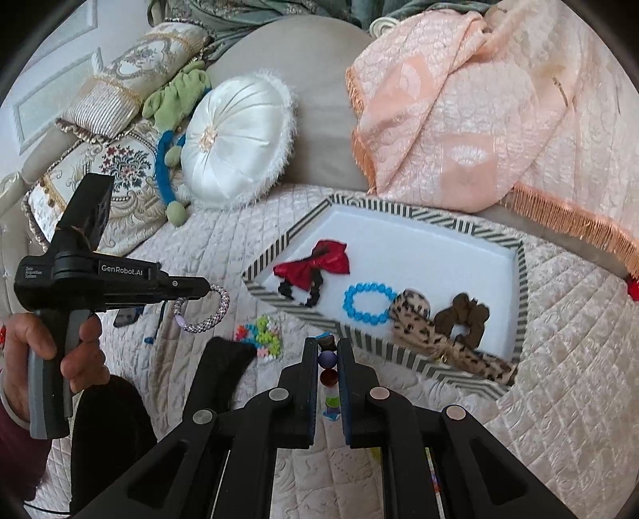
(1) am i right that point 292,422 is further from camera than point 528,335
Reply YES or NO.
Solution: NO.
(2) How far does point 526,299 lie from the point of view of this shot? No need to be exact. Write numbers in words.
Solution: Twenty centimetres.
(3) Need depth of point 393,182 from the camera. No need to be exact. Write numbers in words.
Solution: Forty-three centimetres.
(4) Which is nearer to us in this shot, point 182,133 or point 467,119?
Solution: Point 467,119.
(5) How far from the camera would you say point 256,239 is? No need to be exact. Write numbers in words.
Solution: Forty-three centimetres.
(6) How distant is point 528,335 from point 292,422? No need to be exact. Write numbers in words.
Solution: Twenty-nine centimetres.
